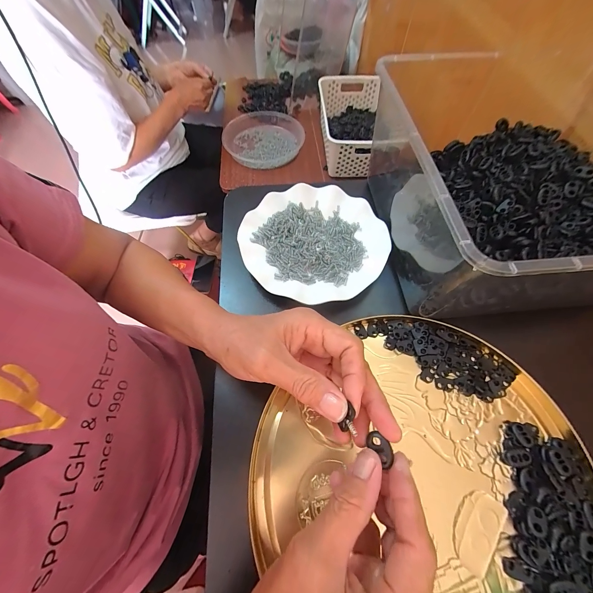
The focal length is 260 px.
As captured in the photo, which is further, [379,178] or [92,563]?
[379,178]

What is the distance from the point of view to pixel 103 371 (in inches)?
8.46

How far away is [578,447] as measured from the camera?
24.6 cm

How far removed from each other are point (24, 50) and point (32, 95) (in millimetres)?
74

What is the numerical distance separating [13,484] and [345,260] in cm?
32.9

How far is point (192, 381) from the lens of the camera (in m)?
0.382

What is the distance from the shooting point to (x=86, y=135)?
25.32 inches

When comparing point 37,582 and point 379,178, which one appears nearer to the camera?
point 37,582

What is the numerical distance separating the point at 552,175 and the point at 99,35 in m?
0.939

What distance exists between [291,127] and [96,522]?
95.1cm

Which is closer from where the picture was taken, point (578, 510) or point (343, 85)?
point (578, 510)

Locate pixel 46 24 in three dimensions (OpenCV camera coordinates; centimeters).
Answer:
(-48.5, -52.8, 50.5)

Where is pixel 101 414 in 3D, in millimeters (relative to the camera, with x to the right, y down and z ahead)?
(-158, 96, 211)

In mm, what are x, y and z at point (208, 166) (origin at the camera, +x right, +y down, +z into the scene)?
(-301, -446, 894)

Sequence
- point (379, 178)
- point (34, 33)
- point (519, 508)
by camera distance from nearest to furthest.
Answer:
point (519, 508)
point (379, 178)
point (34, 33)

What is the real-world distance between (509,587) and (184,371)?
1.273ft

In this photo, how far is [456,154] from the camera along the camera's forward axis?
14.84 inches

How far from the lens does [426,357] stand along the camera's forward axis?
27.9 cm

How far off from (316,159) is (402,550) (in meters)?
0.840

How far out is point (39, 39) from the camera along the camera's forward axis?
51.4 cm

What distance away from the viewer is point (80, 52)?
0.550 metres

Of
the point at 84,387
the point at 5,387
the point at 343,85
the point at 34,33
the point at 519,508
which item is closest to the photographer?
the point at 5,387

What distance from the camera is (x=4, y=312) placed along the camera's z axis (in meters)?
0.159
